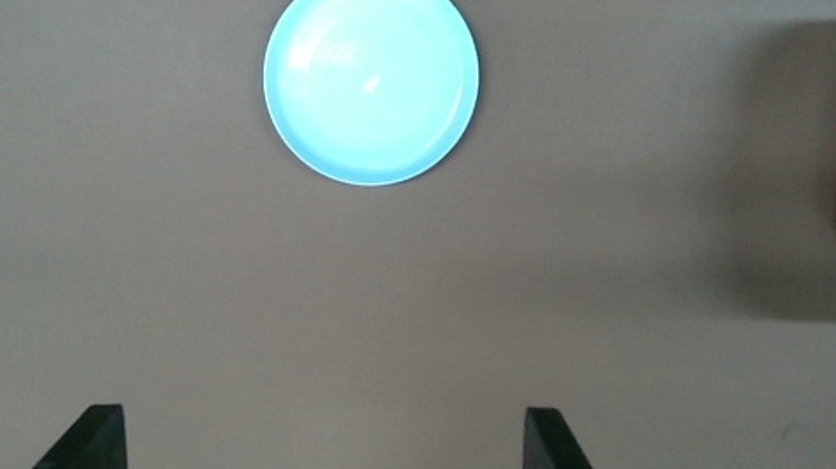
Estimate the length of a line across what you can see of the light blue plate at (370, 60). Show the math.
True span ≈ 18.4 cm
Edge pixels: (264, 75), (477, 75)
Span in the image = 477 − 264 = 213 px
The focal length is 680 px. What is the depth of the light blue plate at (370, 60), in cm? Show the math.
Depth = focal length × true span / span in the image = 680 × 18.4 / 213 = 58.7 cm
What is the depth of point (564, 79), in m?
0.58
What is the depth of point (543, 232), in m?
0.60
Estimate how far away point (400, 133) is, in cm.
59.4
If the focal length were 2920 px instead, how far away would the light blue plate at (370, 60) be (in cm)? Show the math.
Depth = focal length × true span / span in the image = 2920 × 18.4 / 213 = 252.2 cm
